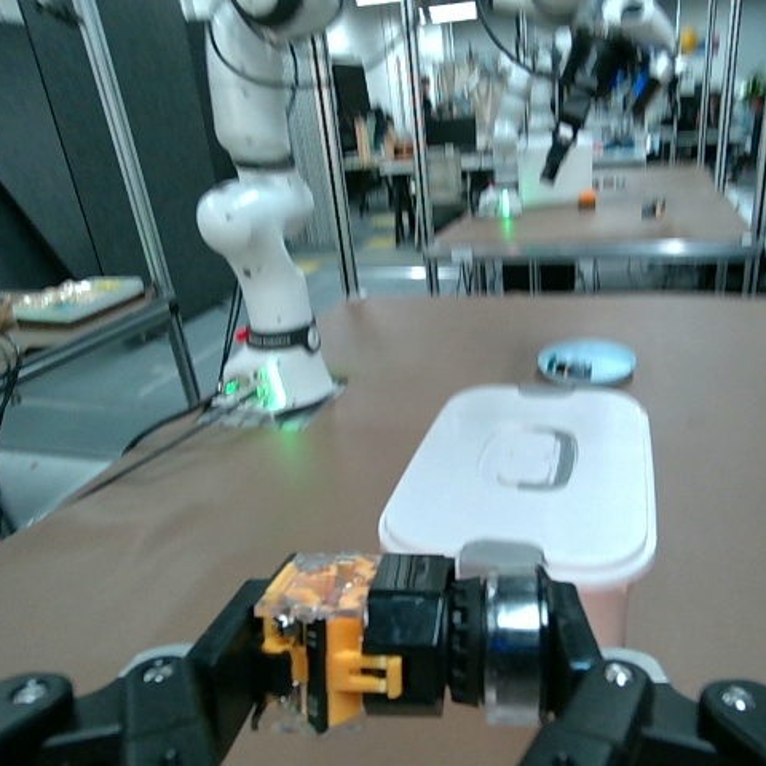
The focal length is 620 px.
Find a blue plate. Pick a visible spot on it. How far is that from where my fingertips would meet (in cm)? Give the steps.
Where the fingertips would meet: at (413, 610), depth ≈ 16.4 cm
Blue plate: at (583, 359), depth ≈ 119.3 cm
Forward = object depth - fingertip depth = 119.3 - 16.4 = 102.9 cm
Right of the fingertips ≈ 26.0 cm
Down from the fingertips ≈ -10.9 cm
Straight-line distance = √(forward² + right² + down²) = √(102.9² + 26.0² + (-10.9)²) = 106.7 cm
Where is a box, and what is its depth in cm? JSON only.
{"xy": [543, 466], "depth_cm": 60.4}
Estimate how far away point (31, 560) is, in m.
0.77
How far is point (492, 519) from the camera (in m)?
0.53
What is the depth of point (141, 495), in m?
0.89
